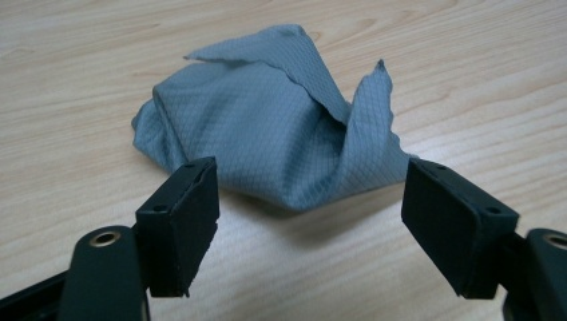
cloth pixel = (281, 126)
